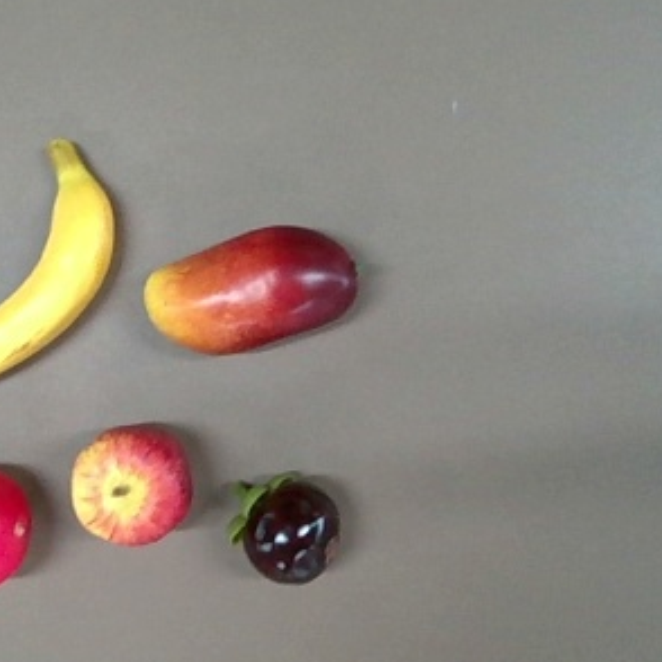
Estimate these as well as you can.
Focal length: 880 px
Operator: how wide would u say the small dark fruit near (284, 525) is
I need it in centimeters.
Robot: 6.4 cm
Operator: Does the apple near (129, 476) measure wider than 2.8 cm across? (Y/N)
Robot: Y
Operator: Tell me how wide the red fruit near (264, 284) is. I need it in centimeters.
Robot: 6.2 cm
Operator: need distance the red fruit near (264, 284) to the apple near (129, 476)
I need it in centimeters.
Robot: 13.1 cm
